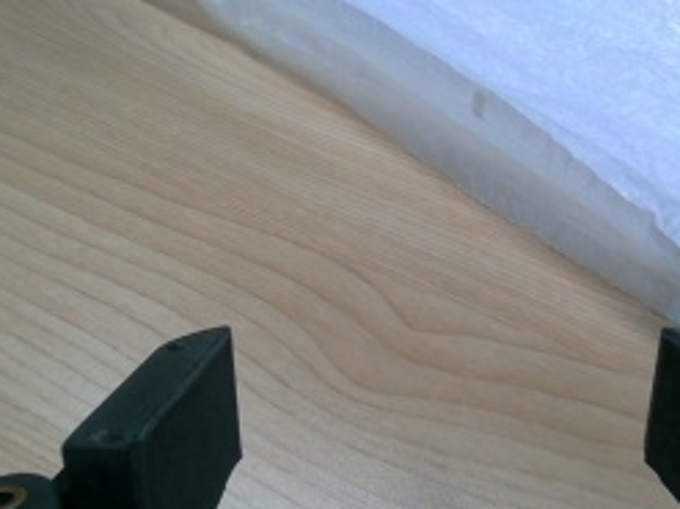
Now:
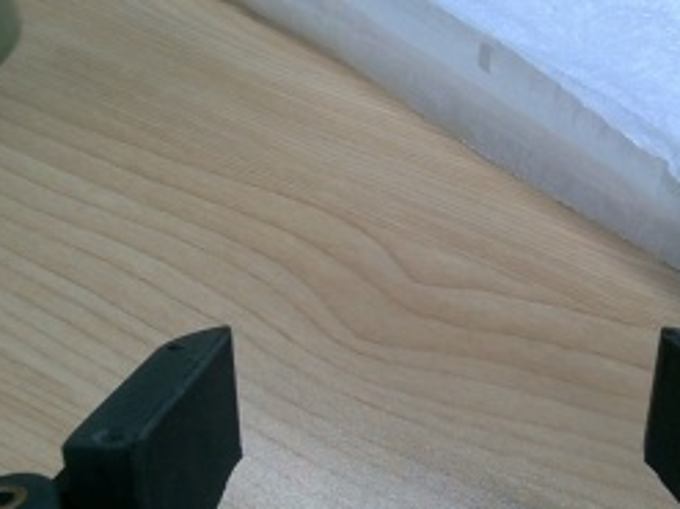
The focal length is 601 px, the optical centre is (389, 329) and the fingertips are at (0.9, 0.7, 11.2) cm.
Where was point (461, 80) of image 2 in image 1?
[455, 126]
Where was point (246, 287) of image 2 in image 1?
[244, 332]
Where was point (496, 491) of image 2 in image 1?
out of view
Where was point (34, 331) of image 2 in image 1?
[36, 376]
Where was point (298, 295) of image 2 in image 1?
[296, 341]
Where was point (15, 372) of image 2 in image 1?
[17, 418]
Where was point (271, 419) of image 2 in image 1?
[267, 466]
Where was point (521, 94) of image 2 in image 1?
[514, 142]
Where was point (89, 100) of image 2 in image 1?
[92, 140]
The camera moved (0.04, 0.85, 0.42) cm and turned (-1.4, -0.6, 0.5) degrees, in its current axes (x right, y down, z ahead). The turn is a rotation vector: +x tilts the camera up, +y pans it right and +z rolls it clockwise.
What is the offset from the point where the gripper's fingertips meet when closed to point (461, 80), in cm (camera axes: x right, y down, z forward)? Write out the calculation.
Same point in image 1: (455, 126)
Lens distortion: small
Corrected for the turn = (455, 126) rotated by (1.4, 0.6, -0.5) degrees = (460, 109)
Parallax in y = 109 − 80 = 29 px
Pixels from centre = 109 − 329 = -220 px
Depth = (focal length × move down − pixels from centre × move ahead) ÷ parallax = (601 × 0.85 − (-220) × 0.42) ÷ 29 = (510.85 − (-92.4)) ÷ 29 = 603.25 ÷ 29 = 20.8 cm
Right of the camera = (x − centre x) × depth ÷ focal length = (461 − 389) × 20.8 ÷ 601 = 2.5 cm
Down from the camera = (y − centre y) × depth ÷ focal length = (80 − 329) × 20.8 ÷ 601 = -8.6 cm
From the fingertips = (right, down, depth) − fingertips = (2.5, -8.6, 20.8) − (0.9, 0.7, 11.2) = (1.6, -9.3, 9.6) cm
Between the fingers? no
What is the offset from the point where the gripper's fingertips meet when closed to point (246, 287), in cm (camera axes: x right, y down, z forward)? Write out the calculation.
Same point in image 1: (244, 332)
Lens distortion: small
Corrected for the turn = (244, 332) rotated by (1.4, 0.6, -0.5) degrees = (251, 319)
Parallax in y = 319 − 287 = 32 px
Pixels from centre = 319 − 329 = -10 px
Depth = (focal length × move down − pixels from centre × move ahead) ÷ parallax = (601 × 0.85 − (-10) × 0.42) ÷ 32 = (510.85 − (-4.2)) ÷ 32 = 515.05 ÷ 32 = 16.1 cm
Right of the camera = (x − centre x) × depth ÷ focal length = (246 − 389) × 16.1 ÷ 601 = -3.8 cm
Down from the camera = (y − centre y) × depth ÷ focal length = (287 − 329) × 16.1 ÷ 601 = -1.1 cm
From the fingertips = (right, down, depth) − fingertips = (-3.8, -1.1, 16.1) − (0.9, 0.7, 11.2) = (-4.7, -1.8, 4.9) cm
Between the fingers? no
